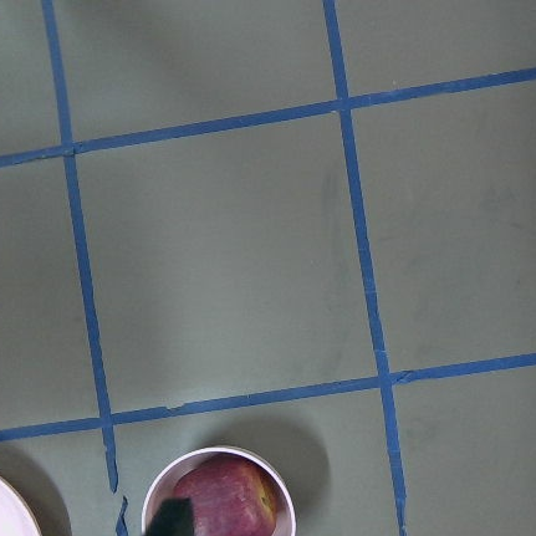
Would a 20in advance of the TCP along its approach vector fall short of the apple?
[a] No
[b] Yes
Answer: a
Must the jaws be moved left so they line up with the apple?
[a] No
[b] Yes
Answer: b
